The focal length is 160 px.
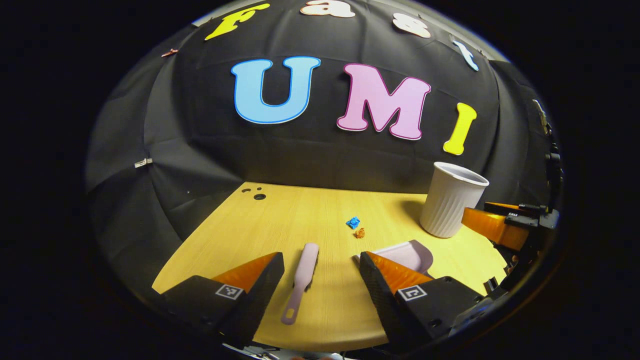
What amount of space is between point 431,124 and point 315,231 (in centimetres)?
61.6

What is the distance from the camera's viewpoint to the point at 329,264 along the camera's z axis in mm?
337

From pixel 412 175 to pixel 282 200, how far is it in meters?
0.557

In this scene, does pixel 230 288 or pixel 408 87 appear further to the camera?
pixel 408 87

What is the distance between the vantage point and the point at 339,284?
279mm

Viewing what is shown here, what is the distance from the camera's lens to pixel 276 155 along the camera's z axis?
1.936ft

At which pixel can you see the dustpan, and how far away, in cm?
(410, 254), 33.4 cm

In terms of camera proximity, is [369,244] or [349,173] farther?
[349,173]

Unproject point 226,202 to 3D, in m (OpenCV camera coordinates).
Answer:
(-0.360, 0.087, 0.542)

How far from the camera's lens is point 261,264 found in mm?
111

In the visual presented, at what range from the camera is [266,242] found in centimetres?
38.7

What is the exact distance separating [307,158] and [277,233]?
330 mm

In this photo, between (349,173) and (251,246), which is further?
(349,173)

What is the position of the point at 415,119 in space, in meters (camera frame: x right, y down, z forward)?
(0.355, -0.266, 0.473)

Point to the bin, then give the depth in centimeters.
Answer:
(450, 200), 33.7 centimeters

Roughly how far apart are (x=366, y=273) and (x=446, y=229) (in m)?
0.435

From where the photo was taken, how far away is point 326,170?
0.627 m

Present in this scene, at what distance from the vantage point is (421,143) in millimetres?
524

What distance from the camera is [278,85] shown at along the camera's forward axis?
42.7 centimetres

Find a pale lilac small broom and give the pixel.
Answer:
[301, 280]

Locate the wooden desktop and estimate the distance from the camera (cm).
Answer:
(300, 210), 54.7 cm
